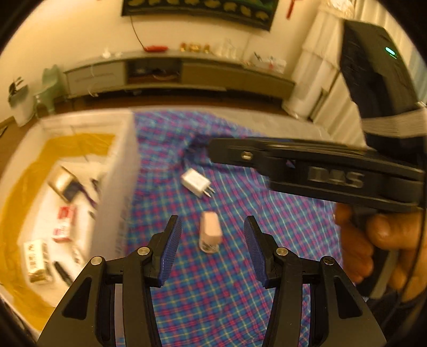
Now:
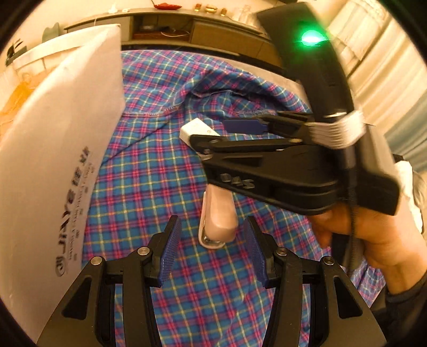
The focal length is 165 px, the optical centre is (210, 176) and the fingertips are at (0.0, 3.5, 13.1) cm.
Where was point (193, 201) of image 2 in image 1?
[194, 224]
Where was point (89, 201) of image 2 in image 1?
[124, 241]
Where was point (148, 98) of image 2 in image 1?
[157, 156]
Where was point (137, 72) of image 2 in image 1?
[145, 135]
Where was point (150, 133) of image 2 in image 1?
[160, 182]
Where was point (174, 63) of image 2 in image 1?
[171, 124]
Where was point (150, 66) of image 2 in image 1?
[154, 129]
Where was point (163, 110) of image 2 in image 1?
[169, 166]
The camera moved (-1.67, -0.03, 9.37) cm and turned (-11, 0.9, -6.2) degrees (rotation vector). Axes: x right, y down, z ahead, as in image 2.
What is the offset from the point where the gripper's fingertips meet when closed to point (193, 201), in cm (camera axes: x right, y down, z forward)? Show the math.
In image 1: (194, 224)
Lens distortion: too large to triangulate
Depth ≈ 16.3 cm
Right of the camera = (x − centre x) × depth ÷ focal length = (193 − 210) × 16.3 ÷ 165 = -1.7 cm
Down from the camera = (y − centre y) × depth ÷ focal length = (201 − 176) × 16.3 ÷ 165 = 2.5 cm
From the fingertips = (right, down, depth) − fingertips = (-1.7, 2.5, 16.3) − (0.0, 3.5, 13.1) = (-1.7, -1.0, 3.2) cm
Between the fingers? no
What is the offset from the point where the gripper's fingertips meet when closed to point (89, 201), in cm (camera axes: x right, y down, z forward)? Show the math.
In image 1: (124, 241)
Lens distortion: too large to triangulate
Depth ≈ 12.8 cm
Right of the camera ≈ -11.8 cm
Down from the camera ≈ 2.5 cm
From the fingertips = (right, down, depth) − fingertips = (-11.8, 2.5, 12.8) − (0.0, 3.5, 13.1) = (-11.8, -1.0, -0.3) cm
Between the fingers? no
